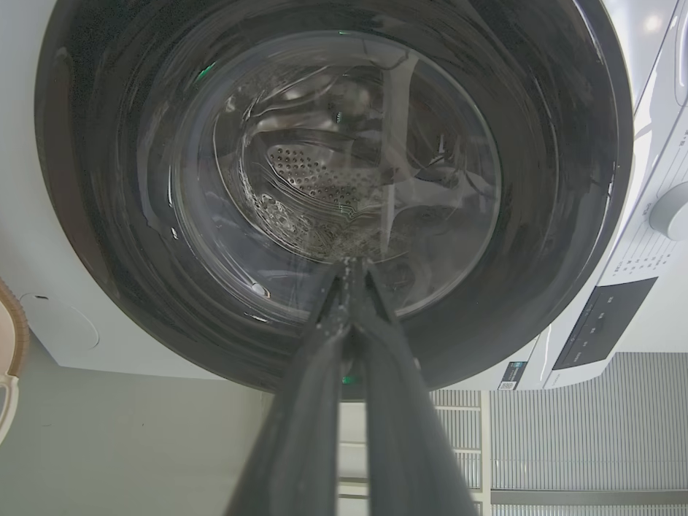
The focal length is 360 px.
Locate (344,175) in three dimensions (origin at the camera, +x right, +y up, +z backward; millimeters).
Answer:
(2, 88, -377)

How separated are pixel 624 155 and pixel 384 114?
200 mm

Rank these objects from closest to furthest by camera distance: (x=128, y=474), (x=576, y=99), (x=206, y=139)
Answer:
(x=576, y=99), (x=206, y=139), (x=128, y=474)

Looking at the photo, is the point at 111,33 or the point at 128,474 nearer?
the point at 111,33

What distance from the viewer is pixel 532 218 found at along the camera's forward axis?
0.309 meters

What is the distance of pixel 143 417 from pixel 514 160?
0.910m

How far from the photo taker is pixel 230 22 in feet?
0.848

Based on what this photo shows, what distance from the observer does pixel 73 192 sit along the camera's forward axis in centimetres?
34.0

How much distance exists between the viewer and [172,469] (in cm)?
91.8

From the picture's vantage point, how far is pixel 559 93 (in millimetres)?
249

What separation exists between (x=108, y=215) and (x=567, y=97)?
41.6 centimetres

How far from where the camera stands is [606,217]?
0.948 feet

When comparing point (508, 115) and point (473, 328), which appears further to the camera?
point (473, 328)

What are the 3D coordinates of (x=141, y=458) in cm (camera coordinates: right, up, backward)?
(-44.9, -44.6, -80.8)

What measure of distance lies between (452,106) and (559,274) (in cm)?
18.4

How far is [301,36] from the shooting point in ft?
0.878

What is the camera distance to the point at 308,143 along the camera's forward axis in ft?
1.188

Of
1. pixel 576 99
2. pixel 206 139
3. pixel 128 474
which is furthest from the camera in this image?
pixel 128 474

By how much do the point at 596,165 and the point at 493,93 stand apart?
0.101 meters

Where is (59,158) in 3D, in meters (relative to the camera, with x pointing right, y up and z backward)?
(-0.256, 0.089, -0.322)

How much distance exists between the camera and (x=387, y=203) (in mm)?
386

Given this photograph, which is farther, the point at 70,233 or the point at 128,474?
the point at 128,474

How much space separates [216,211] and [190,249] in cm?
5.0
